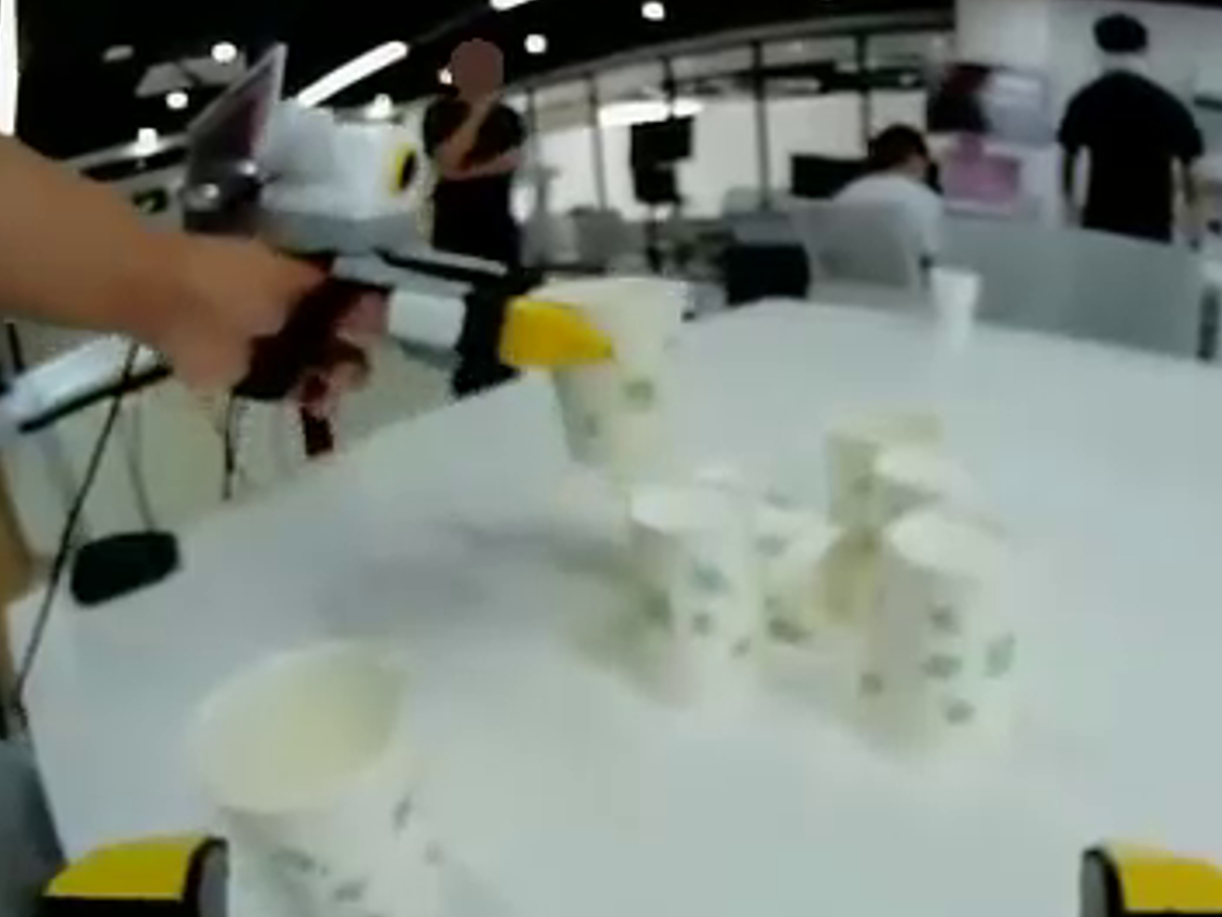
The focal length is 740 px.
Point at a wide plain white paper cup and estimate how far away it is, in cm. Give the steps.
Position in the image: (692, 533)
Opposite edges: (690, 488), (703, 700)
Span in the image = √((703 − 690)² + (700 − 488)²) = 212 px
True span ≈ 9.2 cm
Depth = focal length × true span / span in the image = 740 × 9.2 / 212 = 32.1 cm
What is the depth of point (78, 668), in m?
0.351
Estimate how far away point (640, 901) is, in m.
0.219
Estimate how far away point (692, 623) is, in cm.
31.0
